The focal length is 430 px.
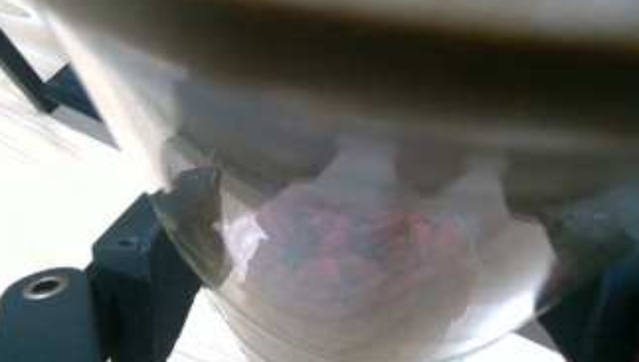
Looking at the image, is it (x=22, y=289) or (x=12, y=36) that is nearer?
(x=22, y=289)

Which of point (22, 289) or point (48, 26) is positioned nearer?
point (22, 289)

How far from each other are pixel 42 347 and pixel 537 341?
18.1 cm

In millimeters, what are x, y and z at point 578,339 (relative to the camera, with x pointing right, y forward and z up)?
(44, 75, -27)

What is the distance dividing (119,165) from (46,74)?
94 millimetres

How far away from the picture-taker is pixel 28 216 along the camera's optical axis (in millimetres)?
211

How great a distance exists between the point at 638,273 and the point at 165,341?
79mm

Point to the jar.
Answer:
[363,254]

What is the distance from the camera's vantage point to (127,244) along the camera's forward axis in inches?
2.77

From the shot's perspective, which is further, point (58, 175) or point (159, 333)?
point (58, 175)

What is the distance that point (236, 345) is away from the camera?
0.179 meters

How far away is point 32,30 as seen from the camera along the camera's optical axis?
285 millimetres

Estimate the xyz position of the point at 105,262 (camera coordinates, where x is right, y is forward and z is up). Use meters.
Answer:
(-0.034, 0.069, -0.013)

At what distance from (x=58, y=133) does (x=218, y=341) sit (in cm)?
15.2

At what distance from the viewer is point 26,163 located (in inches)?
8.97

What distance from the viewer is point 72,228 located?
0.207 m

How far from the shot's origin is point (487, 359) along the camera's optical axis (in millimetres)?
175

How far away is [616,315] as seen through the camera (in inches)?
2.78
